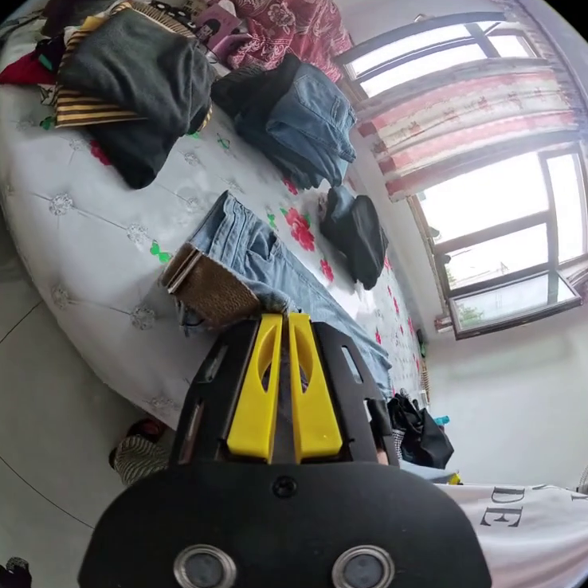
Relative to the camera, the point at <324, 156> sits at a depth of 657 millimetres.
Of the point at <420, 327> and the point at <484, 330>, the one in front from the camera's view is the point at <484, 330>.
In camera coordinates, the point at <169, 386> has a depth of 269 millimetres.
